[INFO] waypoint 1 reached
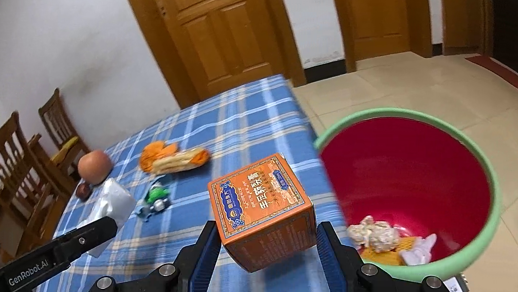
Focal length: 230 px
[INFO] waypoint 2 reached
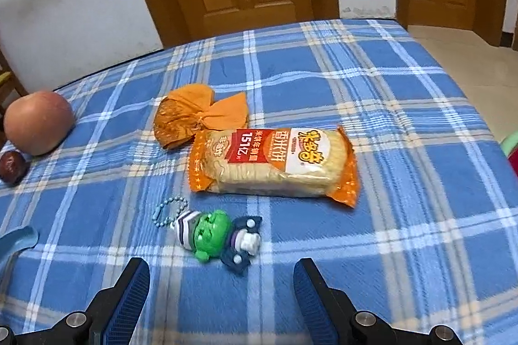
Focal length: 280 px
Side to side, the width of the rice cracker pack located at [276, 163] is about 37mm.
